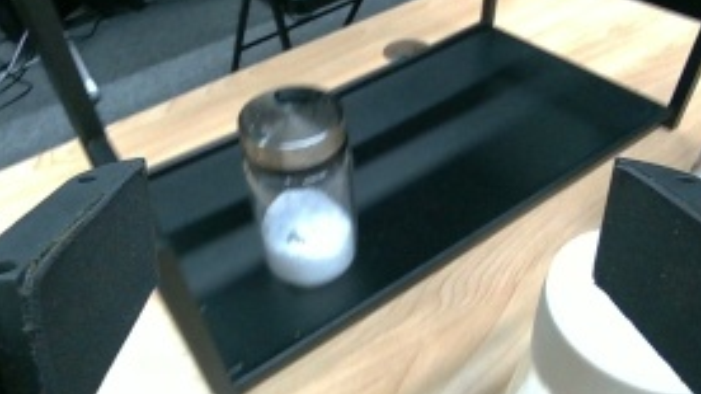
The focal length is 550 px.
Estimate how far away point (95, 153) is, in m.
0.234
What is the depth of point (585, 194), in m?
0.358
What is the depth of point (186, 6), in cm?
228.2
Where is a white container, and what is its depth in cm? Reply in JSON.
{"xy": [590, 387], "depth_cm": 15.6}
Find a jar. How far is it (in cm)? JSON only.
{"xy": [298, 186], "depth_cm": 27.3}
